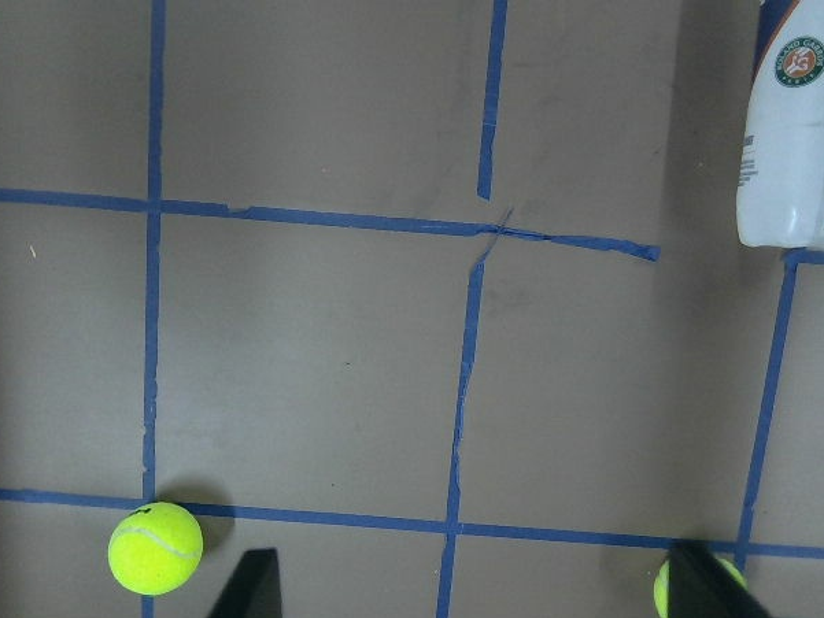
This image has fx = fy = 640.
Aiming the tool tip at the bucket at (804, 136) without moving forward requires 22.7 centimeters to the right and 15.5 centimeters up.
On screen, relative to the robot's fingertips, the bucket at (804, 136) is higher.
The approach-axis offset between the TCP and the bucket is 26.0 centimeters.
